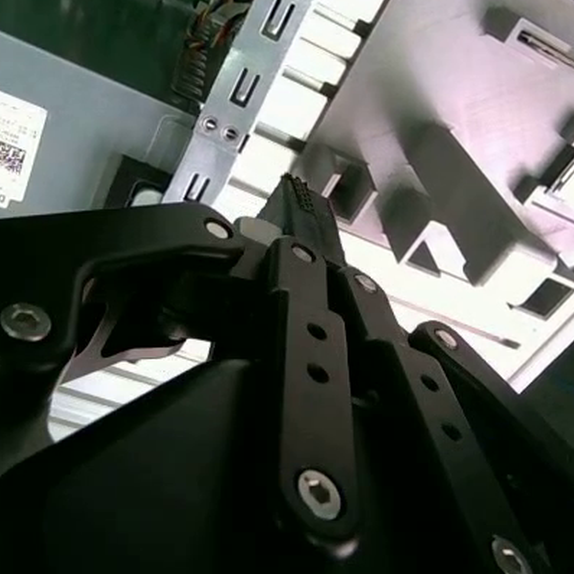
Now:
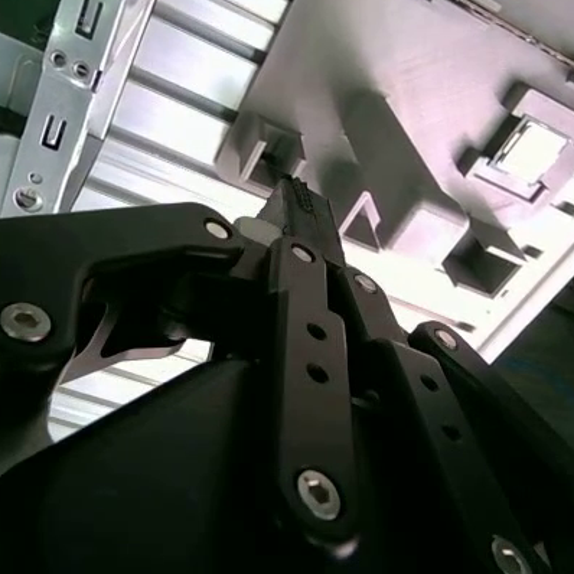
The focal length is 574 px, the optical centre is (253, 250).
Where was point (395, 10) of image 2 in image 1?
[466, 49]
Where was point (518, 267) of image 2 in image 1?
[572, 291]
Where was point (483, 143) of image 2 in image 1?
[540, 172]
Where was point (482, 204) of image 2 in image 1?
[536, 228]
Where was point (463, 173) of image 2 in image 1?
[521, 201]
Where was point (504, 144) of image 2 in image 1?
[561, 174]
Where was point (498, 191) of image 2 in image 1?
[553, 217]
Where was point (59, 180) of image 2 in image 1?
hidden
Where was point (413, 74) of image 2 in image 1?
[477, 107]
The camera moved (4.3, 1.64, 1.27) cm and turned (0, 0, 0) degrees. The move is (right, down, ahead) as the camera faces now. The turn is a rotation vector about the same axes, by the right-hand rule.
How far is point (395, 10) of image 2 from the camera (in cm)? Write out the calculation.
Match in image 1: (466, 49)
Lens distortion: small
With the camera's turn undone = (466, 49) rotated by (0, 0, 0) degrees = (466, 49)
Disparity in x = 466 - 395 = 71 px
Pixels from centre = 466 - 253 = 213 px
Depth = (focal length * move right - pixels from centre * move ahead) / disparity = (574 * 4.3 - 213 * 1.27) / 71 = (2468.2 - 270.51) / 71 = 2197.69 / 71 = 31.0 cm
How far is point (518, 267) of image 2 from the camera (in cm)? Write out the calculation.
Match in image 1: (572, 291)
Lens distortion: small
With the camera's turn undone = (572, 291) rotated by (0, 0, 0) degrees = (572, 291)
Disparity in x = 572 - 518 = 54 px
Pixels from centre = 572 - 253 = 319 px
Depth = (focal length * move right - pixels from centre * move ahead) / disparity = (574 * 4.3 - 319 * 1.27) / 54 = (2468.2 - 405.13) / 54 = 2063.07 / 54 = 38.2 cm
